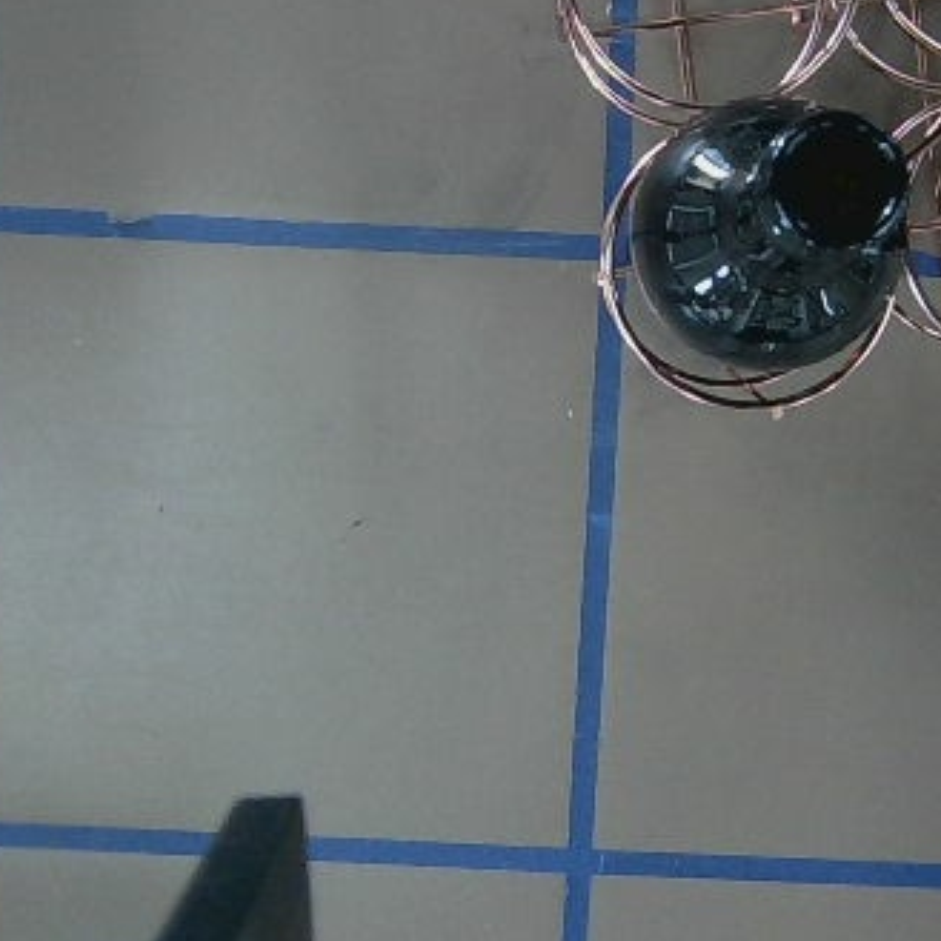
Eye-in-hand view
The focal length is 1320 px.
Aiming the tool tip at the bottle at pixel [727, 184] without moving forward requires 1.6 cm to the right and 7.8 cm up.
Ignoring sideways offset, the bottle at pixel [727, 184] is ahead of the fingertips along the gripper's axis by 14.8 cm.
